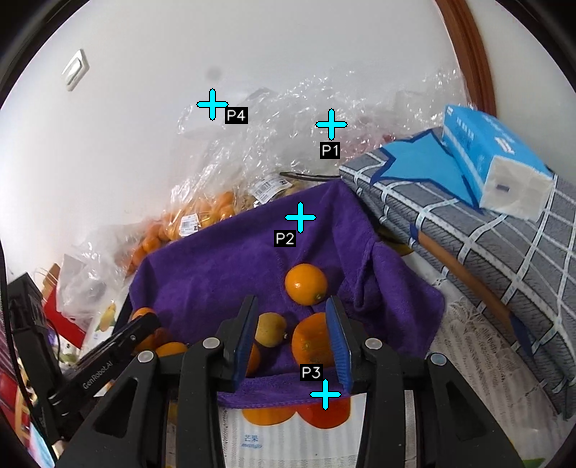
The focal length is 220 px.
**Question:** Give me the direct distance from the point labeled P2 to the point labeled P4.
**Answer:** 28.4 cm.

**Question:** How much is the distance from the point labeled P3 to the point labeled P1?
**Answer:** 35.9 cm.

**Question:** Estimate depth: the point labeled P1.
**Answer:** 32.1 cm.

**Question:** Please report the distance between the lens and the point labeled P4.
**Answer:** 33.0 cm.

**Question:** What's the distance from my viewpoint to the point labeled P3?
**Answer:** 11.5 cm.

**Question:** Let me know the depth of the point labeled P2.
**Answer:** 25.6 cm.

